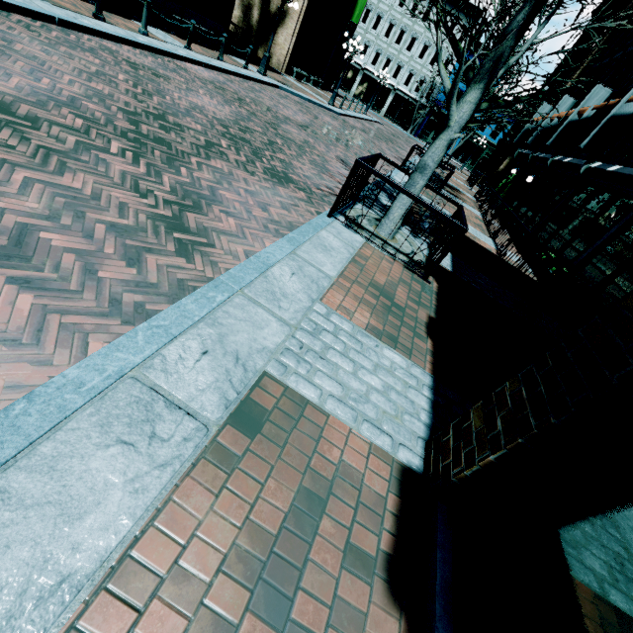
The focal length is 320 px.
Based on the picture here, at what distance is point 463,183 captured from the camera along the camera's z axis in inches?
928

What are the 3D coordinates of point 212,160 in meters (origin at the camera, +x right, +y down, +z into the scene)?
(-1.77, -2.64, 5.36)

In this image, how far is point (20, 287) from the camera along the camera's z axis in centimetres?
220

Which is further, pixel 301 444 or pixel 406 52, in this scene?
pixel 406 52

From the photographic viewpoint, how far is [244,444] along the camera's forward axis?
1990 millimetres

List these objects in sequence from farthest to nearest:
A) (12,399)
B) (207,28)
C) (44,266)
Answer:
(207,28)
(44,266)
(12,399)

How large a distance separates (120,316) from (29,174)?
78.9 inches

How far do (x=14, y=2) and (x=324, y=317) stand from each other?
899cm

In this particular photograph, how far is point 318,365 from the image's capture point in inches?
109

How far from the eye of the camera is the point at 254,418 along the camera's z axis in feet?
7.07

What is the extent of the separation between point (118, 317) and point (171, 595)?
1.78 meters

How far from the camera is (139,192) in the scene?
3.70m

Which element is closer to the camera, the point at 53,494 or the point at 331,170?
the point at 53,494

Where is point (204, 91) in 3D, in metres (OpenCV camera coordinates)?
(-3.03, -6.08, 8.55)

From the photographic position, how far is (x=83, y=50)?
6.45 m

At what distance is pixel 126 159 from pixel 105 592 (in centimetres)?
451

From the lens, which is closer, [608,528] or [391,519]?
[608,528]

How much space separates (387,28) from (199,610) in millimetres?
53264

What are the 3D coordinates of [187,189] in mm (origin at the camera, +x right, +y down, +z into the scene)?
(-1740, -1713, 4266)

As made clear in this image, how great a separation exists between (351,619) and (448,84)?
5985mm

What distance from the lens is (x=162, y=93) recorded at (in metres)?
6.79

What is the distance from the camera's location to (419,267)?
19.2ft

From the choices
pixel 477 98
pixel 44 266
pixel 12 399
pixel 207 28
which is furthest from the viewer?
pixel 207 28
